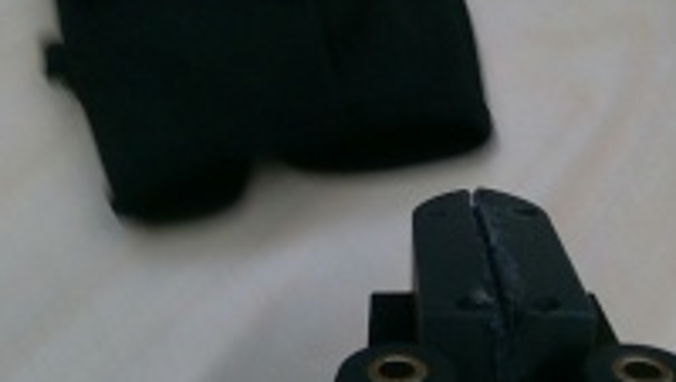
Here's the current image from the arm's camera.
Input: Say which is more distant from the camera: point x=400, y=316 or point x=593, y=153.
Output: point x=593, y=153
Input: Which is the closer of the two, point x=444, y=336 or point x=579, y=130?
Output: point x=444, y=336
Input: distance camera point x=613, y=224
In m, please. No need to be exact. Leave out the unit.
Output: 0.16
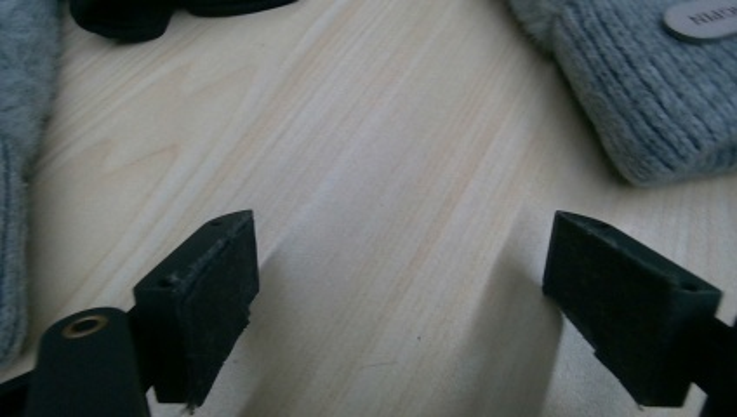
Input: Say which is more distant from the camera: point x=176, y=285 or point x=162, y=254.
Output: point x=162, y=254
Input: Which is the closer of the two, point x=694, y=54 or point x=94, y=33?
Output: point x=694, y=54
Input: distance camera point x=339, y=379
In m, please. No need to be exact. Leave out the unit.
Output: 0.10
